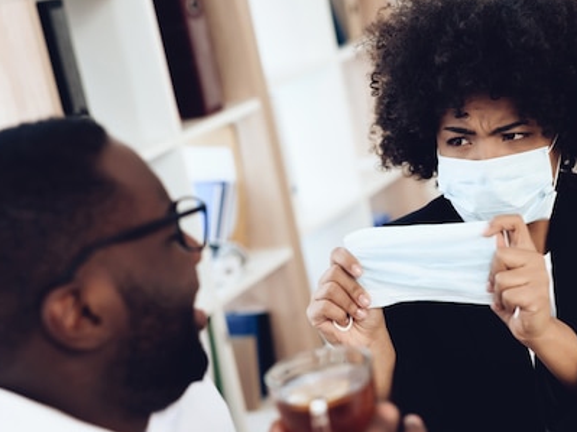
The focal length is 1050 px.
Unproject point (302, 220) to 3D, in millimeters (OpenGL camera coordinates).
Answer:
(42, -13, -3022)

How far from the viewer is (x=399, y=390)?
1647 mm

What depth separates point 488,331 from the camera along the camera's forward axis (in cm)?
169

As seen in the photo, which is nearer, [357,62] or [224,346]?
[224,346]

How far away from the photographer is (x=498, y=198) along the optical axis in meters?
1.68

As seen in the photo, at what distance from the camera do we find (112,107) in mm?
2471

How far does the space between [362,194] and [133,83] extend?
0.99m

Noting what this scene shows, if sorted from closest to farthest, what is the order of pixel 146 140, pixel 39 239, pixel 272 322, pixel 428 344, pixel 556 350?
1. pixel 39 239
2. pixel 556 350
3. pixel 428 344
4. pixel 146 140
5. pixel 272 322

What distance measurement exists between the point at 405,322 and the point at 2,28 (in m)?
0.99

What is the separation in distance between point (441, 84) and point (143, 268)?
2.68ft

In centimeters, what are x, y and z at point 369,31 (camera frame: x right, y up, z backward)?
(15, 34, -194)

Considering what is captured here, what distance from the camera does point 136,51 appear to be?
7.94ft

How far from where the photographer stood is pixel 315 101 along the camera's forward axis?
323 cm

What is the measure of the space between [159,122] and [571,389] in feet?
4.22

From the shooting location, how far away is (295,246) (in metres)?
2.80

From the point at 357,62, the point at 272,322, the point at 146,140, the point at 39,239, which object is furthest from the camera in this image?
the point at 357,62

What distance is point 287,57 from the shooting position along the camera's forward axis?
3.26m

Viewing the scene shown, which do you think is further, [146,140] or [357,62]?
[357,62]

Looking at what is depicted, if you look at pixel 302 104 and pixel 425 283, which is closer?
pixel 425 283

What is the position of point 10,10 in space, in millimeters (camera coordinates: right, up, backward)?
(-536, 397, -2077)

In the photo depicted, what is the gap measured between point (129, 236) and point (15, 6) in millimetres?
1204

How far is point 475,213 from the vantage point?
5.76 feet

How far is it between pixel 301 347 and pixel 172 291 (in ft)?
6.15
